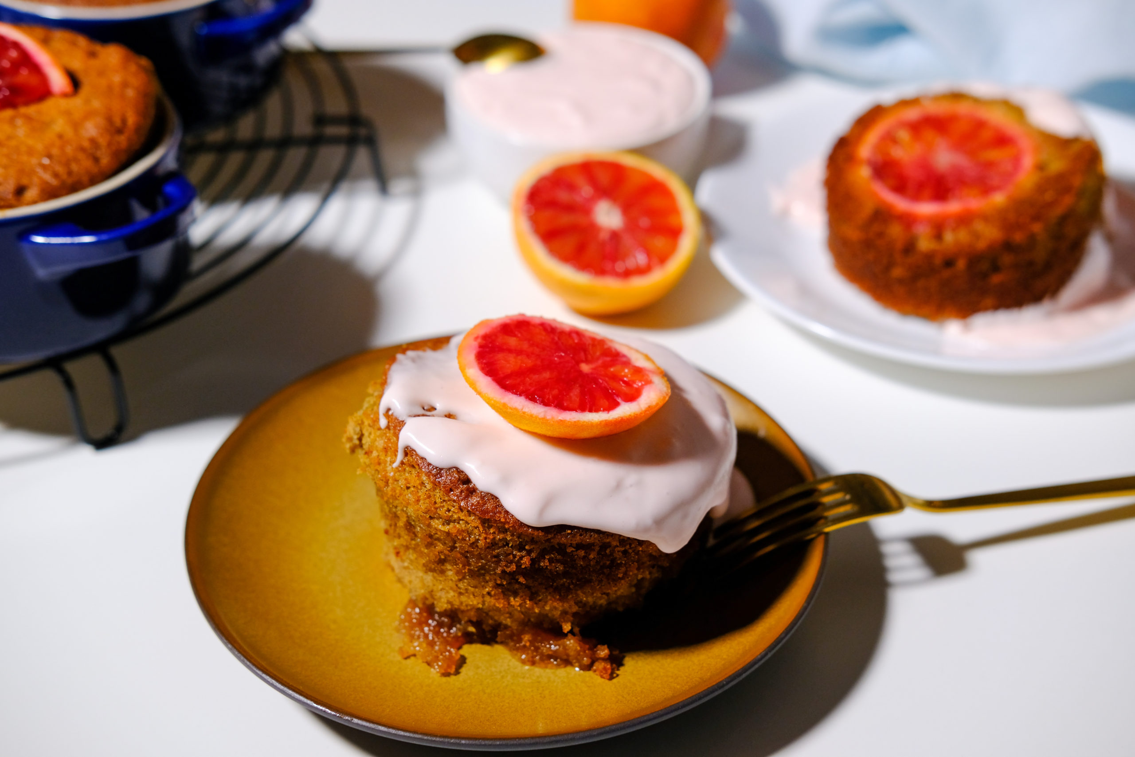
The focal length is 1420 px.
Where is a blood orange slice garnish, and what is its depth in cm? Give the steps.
Location: (560, 377)
Endpoints: (457, 352), (664, 402)
Size in pixels = √((664 − 457)² + (402 − 352)²) = 213 px
Physical size ≈ 5.4 cm
Depth = focal length × physical size ÷ size in pixels = 1420 × 5.4 ÷ 213 = 36.0 cm
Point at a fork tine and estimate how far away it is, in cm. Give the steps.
Location: (777, 507)
Endpoints: (713, 536), (834, 482)
Size in pixels = √((834 − 713)² + (536 − 482)²) = 133 px
Physical size ≈ 3.7 cm
Depth = focal length × physical size ÷ size in pixels = 1420 × 3.7 ÷ 133 = 39.5 cm
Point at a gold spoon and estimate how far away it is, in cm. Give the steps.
Location: (480, 50)
Endpoints: (342, 50), (544, 50)
Size in pixels = 544 − 342 = 202 px
Physical size ≈ 8.2 cm
Depth = focal length × physical size ÷ size in pixels = 1420 × 8.2 ÷ 202 = 57.6 cm
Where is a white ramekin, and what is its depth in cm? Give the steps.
Location: (520, 155)
Endpoints: (463, 151), (708, 108)
Size in pixels = √((708 − 463)² + (151 − 108)²) = 249 px
Physical size ≈ 9.7 cm
Depth = focal length × physical size ÷ size in pixels = 1420 × 9.7 ÷ 249 = 55.3 cm
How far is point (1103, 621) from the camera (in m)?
0.402
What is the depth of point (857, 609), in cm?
40.1
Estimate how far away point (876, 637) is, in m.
0.395
